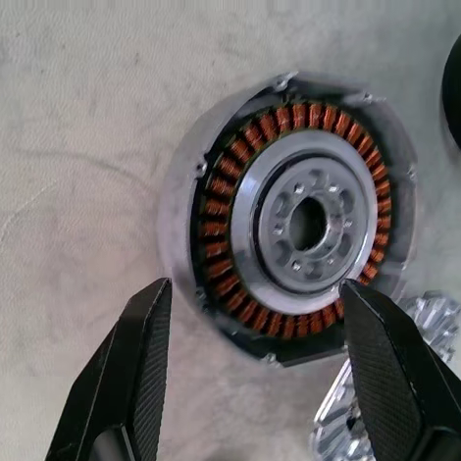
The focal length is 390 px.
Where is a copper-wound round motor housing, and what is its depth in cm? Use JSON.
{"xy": [289, 195], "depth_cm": 12.4}
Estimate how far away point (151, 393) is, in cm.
7.6
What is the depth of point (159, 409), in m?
0.082
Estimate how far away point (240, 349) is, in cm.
12.7
